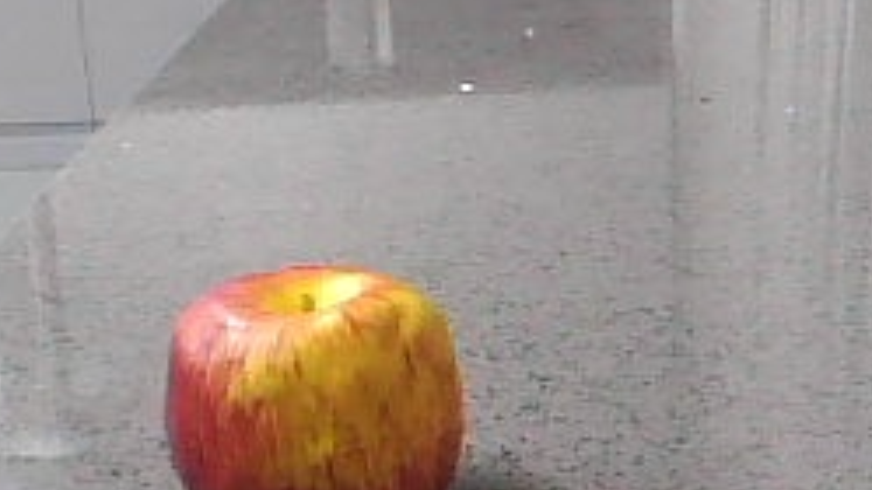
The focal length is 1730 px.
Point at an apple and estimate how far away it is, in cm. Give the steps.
Position in the image: (320, 407)
Edges: (166, 414), (467, 414)
Span in the image = 467 - 166 = 301 px
Actual span ≈ 7.1 cm
Depth = focal length × actual span / span in the image = 1730 × 7.1 / 301 = 40.8 cm
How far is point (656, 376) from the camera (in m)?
0.53
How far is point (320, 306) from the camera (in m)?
0.42
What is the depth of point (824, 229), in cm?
66.2
